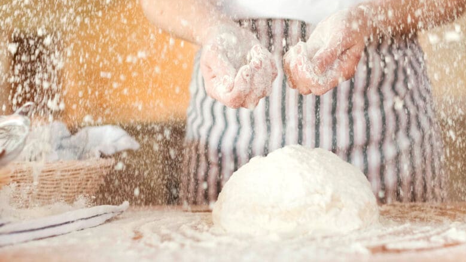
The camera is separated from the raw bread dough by 940 mm.
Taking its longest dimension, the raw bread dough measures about 185 mm.
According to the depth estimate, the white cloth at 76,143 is 1402 mm from the camera.
